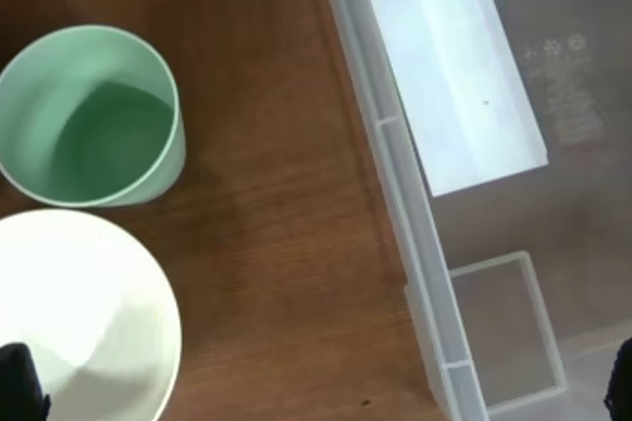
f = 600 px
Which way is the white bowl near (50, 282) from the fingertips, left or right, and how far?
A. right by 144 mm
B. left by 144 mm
B
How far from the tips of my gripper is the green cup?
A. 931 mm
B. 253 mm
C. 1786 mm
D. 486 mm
B
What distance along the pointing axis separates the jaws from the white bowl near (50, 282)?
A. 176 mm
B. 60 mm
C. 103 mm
A
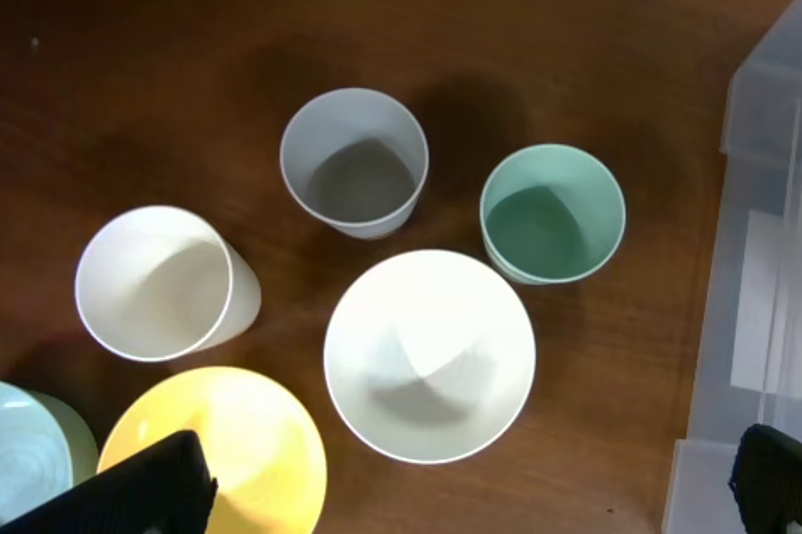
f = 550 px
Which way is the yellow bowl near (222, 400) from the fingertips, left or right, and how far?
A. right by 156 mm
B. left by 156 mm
B
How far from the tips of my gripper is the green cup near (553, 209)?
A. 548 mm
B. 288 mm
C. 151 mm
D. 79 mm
B
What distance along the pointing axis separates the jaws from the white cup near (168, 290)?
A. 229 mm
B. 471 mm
A
